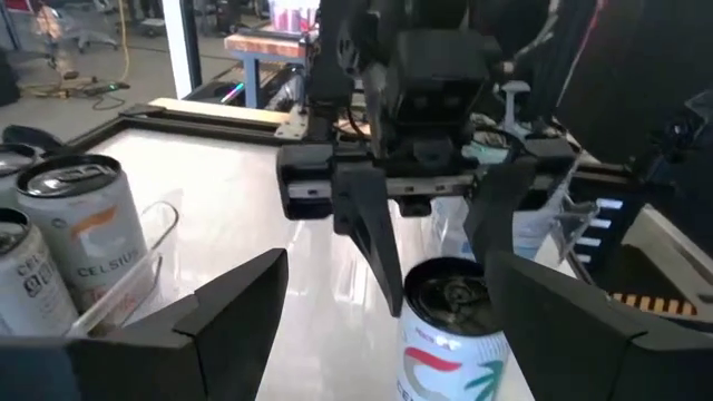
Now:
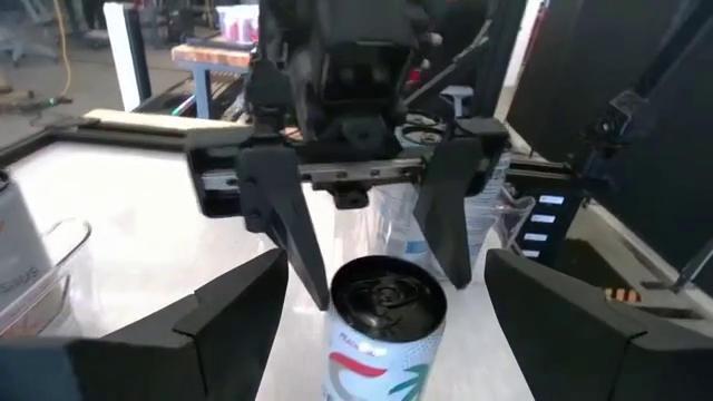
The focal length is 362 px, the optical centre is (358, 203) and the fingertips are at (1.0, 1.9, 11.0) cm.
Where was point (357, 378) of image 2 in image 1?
[432, 371]
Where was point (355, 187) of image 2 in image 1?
[421, 199]
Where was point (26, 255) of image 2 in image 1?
[129, 237]
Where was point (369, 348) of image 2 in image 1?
[444, 341]
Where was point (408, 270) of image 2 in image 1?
[476, 270]
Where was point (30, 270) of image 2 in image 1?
[132, 251]
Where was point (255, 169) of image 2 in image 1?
[349, 187]
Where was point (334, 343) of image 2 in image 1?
[410, 338]
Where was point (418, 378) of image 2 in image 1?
[493, 374]
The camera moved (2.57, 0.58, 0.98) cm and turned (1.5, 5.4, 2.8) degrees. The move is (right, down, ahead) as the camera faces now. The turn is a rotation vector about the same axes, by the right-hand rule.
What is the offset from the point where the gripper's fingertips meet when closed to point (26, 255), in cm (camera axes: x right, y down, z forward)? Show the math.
Same point in image 1: (129, 237)
Lens distortion: small
Without the rotation = (129, 237) rotated by (-1.5, -5.4, -2.8) degrees = (80, 262)
Disparity in x = 80 - 26 = 54 px
Pixels from centre = 80 - 358 = -278 px
Depth = (focal length × move right - pixels from centre × move ahead) / disparity = (362 × 2.57 - (-278) × 0.98) / 54 = (930.34 - (-272.44)) / 54 = 1202.78 / 54 = 22.3 cm
Right of the camera ≈ -20.8 cm
Down from the camera ≈ 3.2 cm
From the fingertips = (right, down, depth) - fingertips = (-20.8, 3.2, 22.3) - (1.0, 1.9, 11.0) = (-21.8, 1.3, 11.3) cm
Is that point where the fingertips would close? no
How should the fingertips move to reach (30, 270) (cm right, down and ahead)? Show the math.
Same point in image 1: (132, 251)
Lens distortion: small
Without the rotation = (132, 251) rotated by (-1.5, -5.4, -2.8) degrees = (83, 277)
Disparity in x = 83 - 30 = 53 px
Pixels from centre = 83 - 358 = -275 px
Depth = (focal length × move right - pixels from centre × move ahead) / disparity = (362 × 2.57 - (-275) × 0.98) / 53 = (930.34 - (-269.5)) / 53 = 1199.84 / 53 = 22.6 cm
Right of the camera ≈ -20.8 cm
Down from the camera ≈ 4.2 cm
From the fingertips = (right, down, depth) - fingertips = (-20.8, 4.2, 22.6) - (1.0, 1.9, 11.0) = (-21.8, 2.3, 11.6) cm
Is that point where the fingertips would close? no
